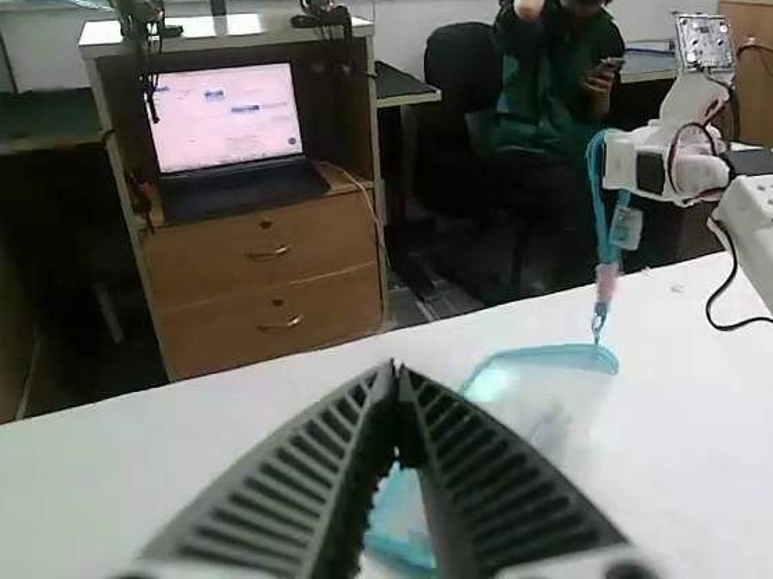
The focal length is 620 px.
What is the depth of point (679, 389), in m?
0.589
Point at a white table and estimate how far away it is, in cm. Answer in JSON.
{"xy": [169, 456], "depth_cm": 54.4}
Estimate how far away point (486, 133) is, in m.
2.396
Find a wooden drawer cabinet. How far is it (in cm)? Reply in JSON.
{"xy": [266, 295], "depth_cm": 154.1}
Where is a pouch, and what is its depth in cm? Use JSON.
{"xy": [549, 399], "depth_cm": 58.7}
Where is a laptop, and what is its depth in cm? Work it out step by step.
Location: (226, 122)
Opposite edges: (156, 151), (299, 125)
Size in the image = sqrt((299 - 156)^2 + (151 - 125)^2) = 145 px
Actual size: about 36.1 cm
Distance from the camera = focal length * actual size / size in the image = 620 * 36.1 / 145 = 154.4 cm
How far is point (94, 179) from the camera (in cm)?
191.7
